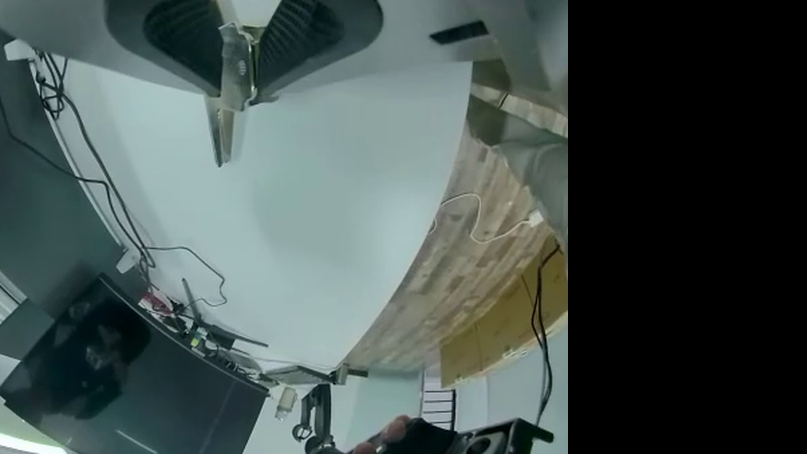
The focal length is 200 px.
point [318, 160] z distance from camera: 17.6 cm.
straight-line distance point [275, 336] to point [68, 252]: 53.3 cm.
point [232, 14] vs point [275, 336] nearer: Point [232, 14].
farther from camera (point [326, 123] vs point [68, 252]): Point [68, 252].
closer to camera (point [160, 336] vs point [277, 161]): Point [277, 161].
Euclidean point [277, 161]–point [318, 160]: 3.7 cm.
